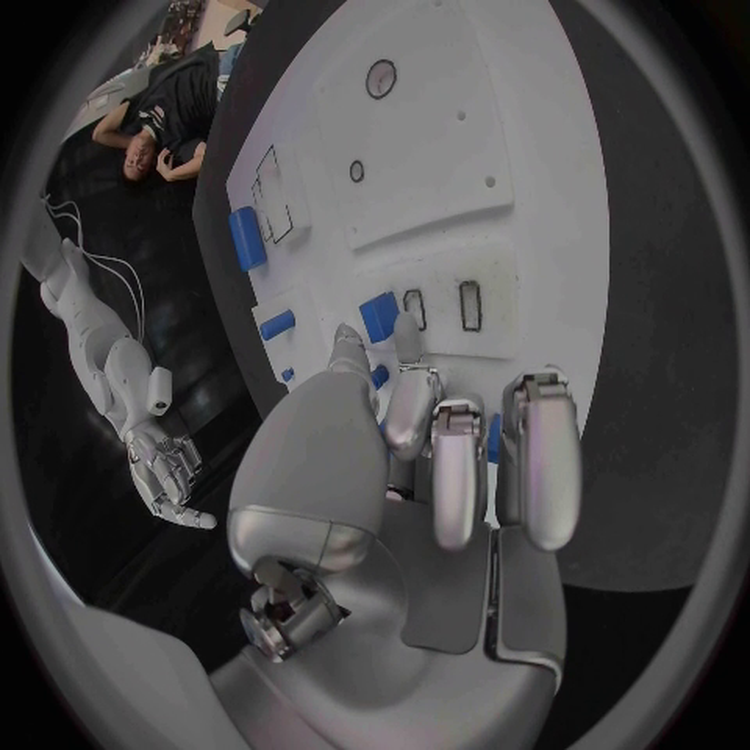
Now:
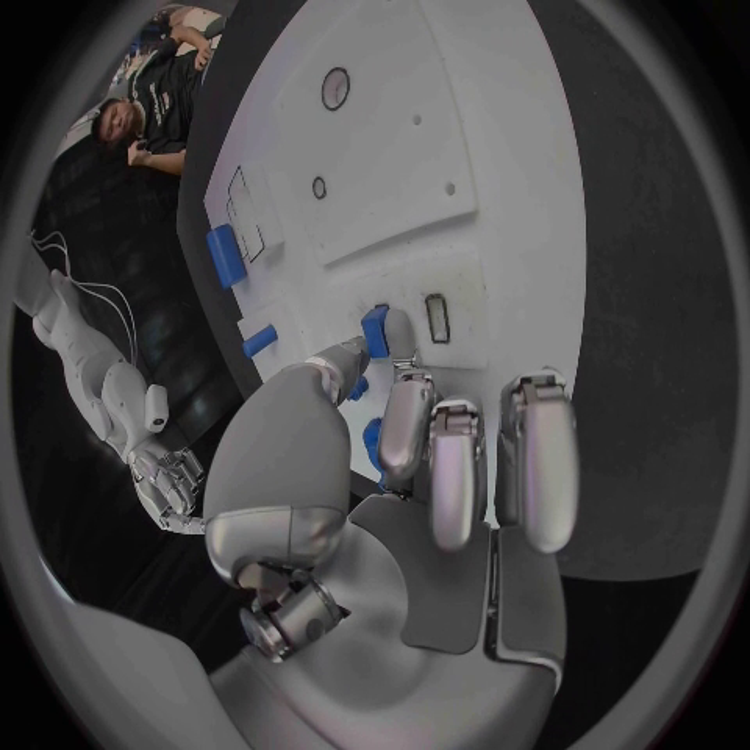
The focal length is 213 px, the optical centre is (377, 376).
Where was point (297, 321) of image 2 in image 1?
[318, 307]
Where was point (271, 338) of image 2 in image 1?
[287, 324]
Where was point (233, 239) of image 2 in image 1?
[255, 223]
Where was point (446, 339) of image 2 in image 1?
[477, 327]
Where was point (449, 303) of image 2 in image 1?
[483, 291]
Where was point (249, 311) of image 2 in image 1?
[265, 297]
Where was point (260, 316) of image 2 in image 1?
[277, 301]
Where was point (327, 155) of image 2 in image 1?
[367, 140]
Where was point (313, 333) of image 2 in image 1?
[334, 320]
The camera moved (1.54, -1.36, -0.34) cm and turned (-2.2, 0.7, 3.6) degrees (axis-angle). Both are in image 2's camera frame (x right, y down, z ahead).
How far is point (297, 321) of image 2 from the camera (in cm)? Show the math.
Match in image 1: (318, 307)
Lens distortion: too large to triangulate
Depth by eye: about 19.9 cm
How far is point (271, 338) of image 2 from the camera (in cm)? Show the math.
Match in image 1: (287, 324)
Lens distortion: too large to triangulate
Depth by eye: about 21.2 cm
